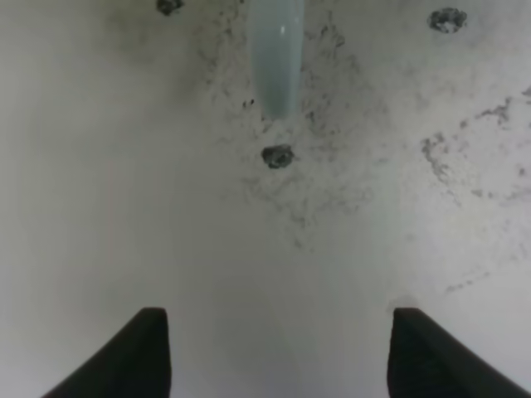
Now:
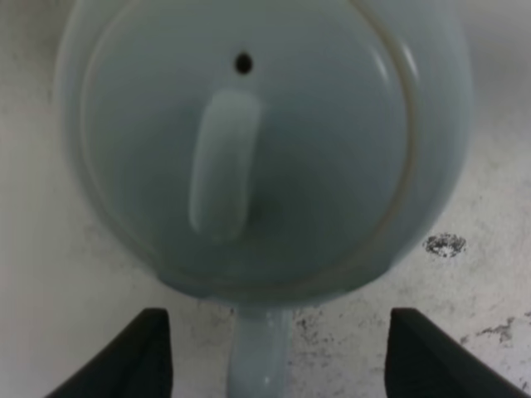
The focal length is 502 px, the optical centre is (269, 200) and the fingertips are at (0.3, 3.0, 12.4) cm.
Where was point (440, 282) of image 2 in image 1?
[442, 60]
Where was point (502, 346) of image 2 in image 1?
[500, 128]
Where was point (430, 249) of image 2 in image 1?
[433, 26]
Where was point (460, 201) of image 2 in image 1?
out of view
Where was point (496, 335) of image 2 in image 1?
[495, 117]
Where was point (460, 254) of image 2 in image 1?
[462, 30]
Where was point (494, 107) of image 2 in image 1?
out of view
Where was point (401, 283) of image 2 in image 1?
[406, 65]
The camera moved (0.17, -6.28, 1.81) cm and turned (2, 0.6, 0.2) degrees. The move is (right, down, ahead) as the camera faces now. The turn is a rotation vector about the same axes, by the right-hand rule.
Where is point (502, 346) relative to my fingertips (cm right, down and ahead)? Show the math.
Match in image 1: (500, 128)
Lens distortion: small
With the camera's turn undone = (500, 128) rotated by (-2, -0.6, -0.2) degrees = (492, 145)
Shift in y = 145 - 346 = -201 px
Pixels from centre = 145 - 200 = -55 px
Depth = (focal length * move down - pixels from centre * move ahead) / shift = (502 * (-6.28) - (-55) * 1.81) / (-201) = (-3152.56 - (-99.55)) / (-201) = -3053.01 / (-201) = 15.2 cm
Right of the camera = (x - centre x) * depth / focal length = (502 - 269) * 15.2 / 502 = 7.1 cm
Down from the camera = (y - centre y) * depth / focal length = (346 - 200) * 15.2 / 502 = 4.4 cm
From the fingertips = (right, down, depth) - fingertips = (7.1, 4.4, 15.2) - (0.3, 3.0, 12.4) = (6.8, 1.4, 2.8) cm
Between the fingers? no
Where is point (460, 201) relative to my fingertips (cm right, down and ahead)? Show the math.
Match in image 1: out of view, so can't triangulate
Estimated depth ~ 14.9 cm
Right of the camera = (x - centre x) * depth / focal length = (460 - 269) * 14.9 / 502 = 5.7 cm
Down from the camera = (y - centre y) * depth / focal length = (201 - 200) * 14.9 / 502 = 0.0 cm
From the fingertips = (right, down, depth) - fingertips = (5.7, 0.0, 14.9) - (0.3, 3.0, 12.4) = (5.4, -3.0, 2.5) cm
Between the fingers? no
